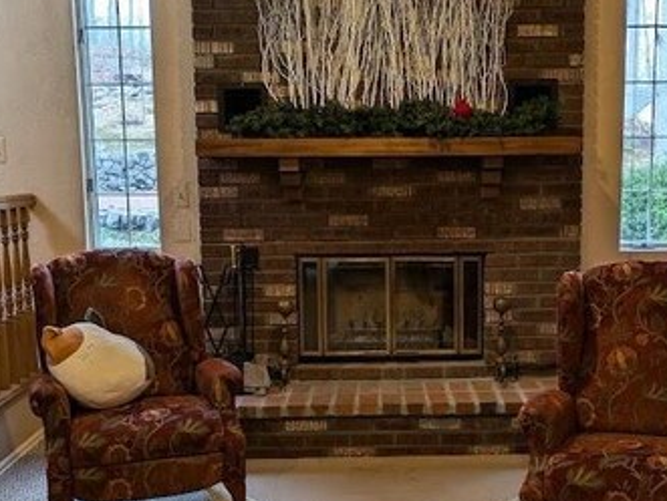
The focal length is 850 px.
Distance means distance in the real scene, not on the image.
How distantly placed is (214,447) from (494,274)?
1892 millimetres

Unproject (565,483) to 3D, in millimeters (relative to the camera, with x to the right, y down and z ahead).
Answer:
(685, 691, 2454)

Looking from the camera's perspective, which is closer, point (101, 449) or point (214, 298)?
point (101, 449)

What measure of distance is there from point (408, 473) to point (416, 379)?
690 millimetres

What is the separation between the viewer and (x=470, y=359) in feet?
14.4

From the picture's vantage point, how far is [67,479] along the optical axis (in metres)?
2.99

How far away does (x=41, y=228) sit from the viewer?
4.59 metres

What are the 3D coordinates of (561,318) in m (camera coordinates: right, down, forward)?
(0.77, 0.23, 2.84)

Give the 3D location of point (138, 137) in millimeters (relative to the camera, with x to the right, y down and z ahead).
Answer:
(-1001, -580, 4533)

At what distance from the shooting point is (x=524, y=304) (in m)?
4.36

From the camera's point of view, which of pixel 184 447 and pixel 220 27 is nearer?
pixel 184 447

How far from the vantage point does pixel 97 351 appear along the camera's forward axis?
3.12m

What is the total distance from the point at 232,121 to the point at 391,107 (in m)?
0.78

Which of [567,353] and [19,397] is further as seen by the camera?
[19,397]

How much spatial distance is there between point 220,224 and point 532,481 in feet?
7.82

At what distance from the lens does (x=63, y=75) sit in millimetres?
4503

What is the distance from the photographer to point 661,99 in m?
4.33

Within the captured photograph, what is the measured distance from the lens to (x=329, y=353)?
4.45m

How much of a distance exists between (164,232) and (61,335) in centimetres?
148

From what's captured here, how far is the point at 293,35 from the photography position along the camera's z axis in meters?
4.26

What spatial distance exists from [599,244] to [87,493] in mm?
2790
